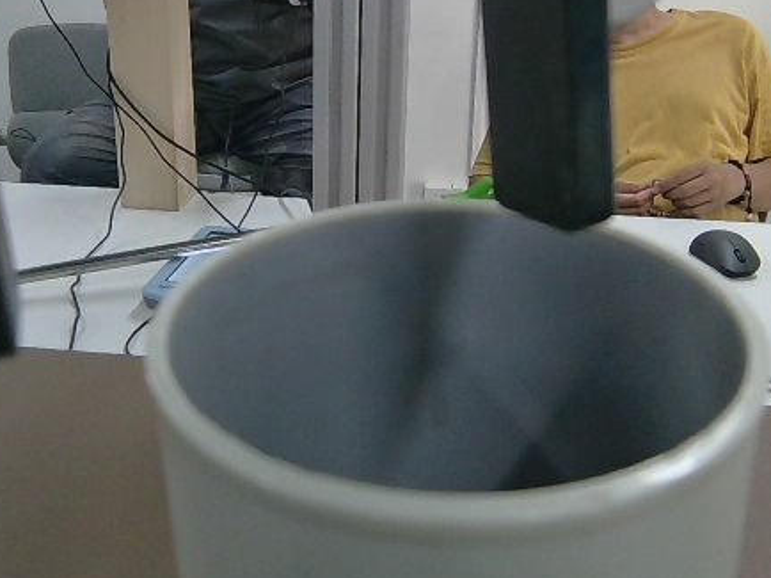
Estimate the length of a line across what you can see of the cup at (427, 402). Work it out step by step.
Real span ≈ 7.9 cm
Edges: (157, 402), (763, 402)
Span in pixels = 763 - 157 = 606 px
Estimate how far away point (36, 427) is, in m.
0.565
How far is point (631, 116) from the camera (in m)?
1.505
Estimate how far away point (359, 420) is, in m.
0.156
